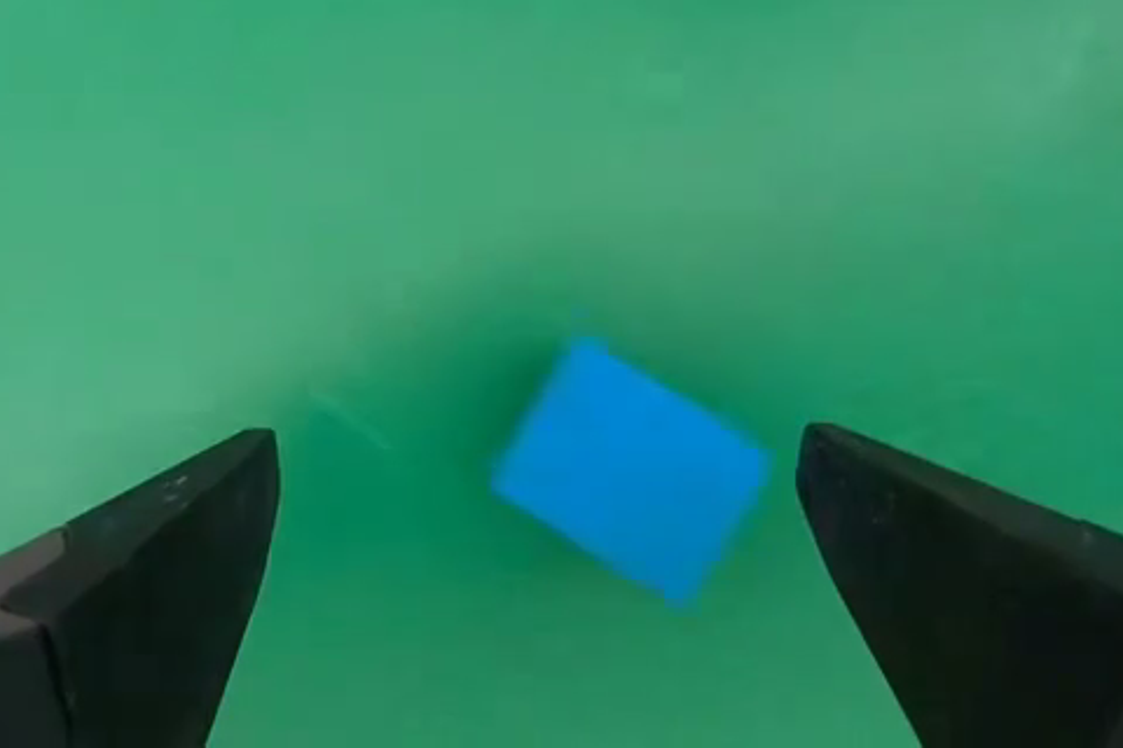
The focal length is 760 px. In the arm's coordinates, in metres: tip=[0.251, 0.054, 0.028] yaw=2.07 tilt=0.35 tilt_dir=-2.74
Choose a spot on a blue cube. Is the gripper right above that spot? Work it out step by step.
Blue cube: at (630, 468)
Spot straight below the gripper: (534, 467)
Error right in the image ~ 0.013 m
Error up in the image ~ 0.001 m
Image right, in the arm's axes = (cos(yaw), sin(yaw)) = (cos(2.07), sin(2.07)) = (-0.479, 0.878)
Image up, in the arm's axes = (-sin(yaw), cos(yaw)) = (-0.878, -0.479)
Move = error right * image right + error up * image up = 0.013 * (-0.479, 0.878) + 0.001 * (-0.878, -0.479) = (-0.007, 0.011) m
New position = tip + move = (0.251, 0.054) + (-0.007, 0.011) = (0.244, 0.065) m
Length of the move = sqrt((-0.007)**2 + 0.011**2) = 0.013 m
Lined up (within 0.02 m)? 0.013 < 0.02, so yes
